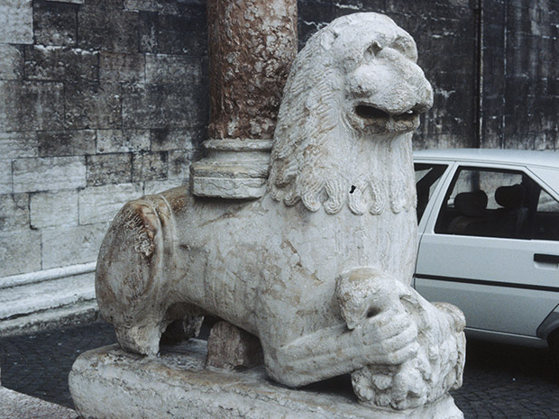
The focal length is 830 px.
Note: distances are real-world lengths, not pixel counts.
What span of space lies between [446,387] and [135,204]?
1.39 metres

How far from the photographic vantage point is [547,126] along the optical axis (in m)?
12.8

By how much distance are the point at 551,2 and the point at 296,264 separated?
11239 millimetres

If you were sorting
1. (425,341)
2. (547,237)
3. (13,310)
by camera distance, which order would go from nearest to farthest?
(425,341)
(547,237)
(13,310)

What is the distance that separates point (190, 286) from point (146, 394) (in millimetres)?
467

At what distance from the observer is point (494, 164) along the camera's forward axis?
5655mm

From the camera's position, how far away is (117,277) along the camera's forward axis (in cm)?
333

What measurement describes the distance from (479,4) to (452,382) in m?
9.17

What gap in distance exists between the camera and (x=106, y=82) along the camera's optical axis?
22.6ft

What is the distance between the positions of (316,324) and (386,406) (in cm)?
37

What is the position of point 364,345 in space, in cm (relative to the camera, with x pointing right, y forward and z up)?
(28, 278, -46)

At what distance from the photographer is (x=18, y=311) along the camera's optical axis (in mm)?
6260

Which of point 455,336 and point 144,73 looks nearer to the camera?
point 455,336

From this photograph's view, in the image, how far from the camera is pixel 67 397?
193 inches

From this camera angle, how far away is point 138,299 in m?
3.29

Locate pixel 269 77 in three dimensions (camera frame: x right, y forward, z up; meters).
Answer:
(-0.04, 3.30, 0.52)

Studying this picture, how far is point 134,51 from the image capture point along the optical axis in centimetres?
709

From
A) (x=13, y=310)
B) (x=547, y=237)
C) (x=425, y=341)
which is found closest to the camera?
(x=425, y=341)

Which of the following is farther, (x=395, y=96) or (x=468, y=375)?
(x=468, y=375)

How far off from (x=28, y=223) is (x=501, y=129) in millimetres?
7534

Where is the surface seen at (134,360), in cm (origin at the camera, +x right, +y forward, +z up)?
(-60, 343, -62)

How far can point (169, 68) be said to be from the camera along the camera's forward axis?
7382mm

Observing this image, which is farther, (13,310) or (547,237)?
(13,310)
